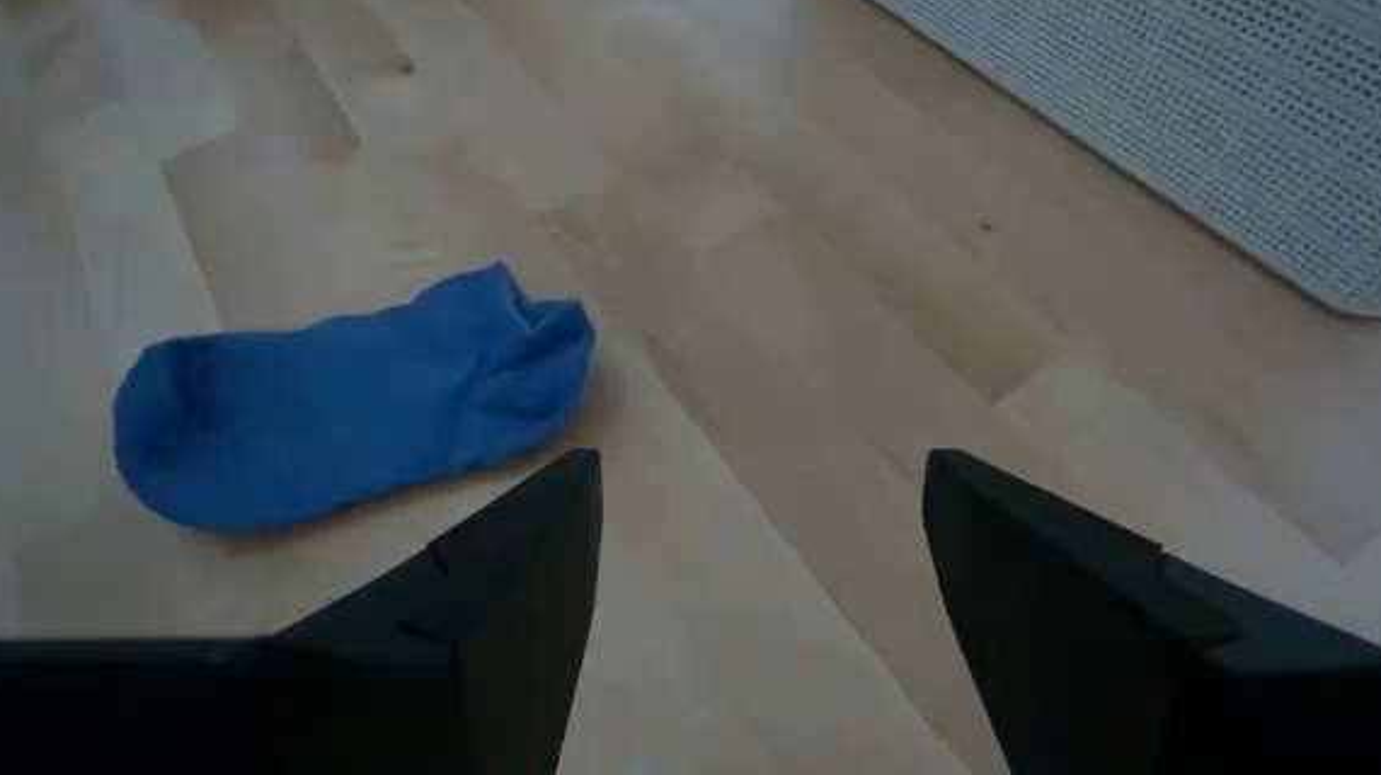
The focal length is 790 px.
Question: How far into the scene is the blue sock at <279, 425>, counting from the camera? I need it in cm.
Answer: 27.9 cm

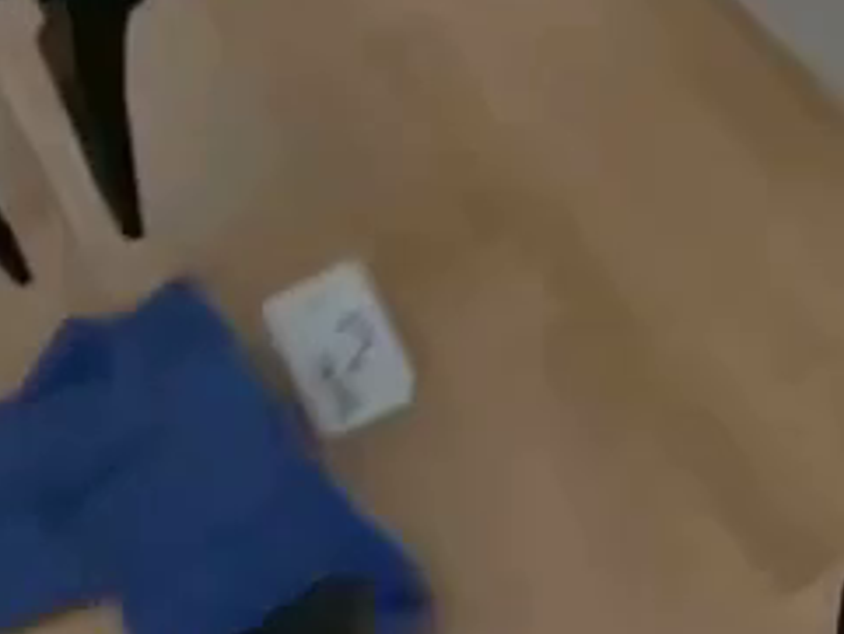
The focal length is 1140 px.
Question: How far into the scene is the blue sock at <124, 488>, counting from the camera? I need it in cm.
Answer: 34.8 cm

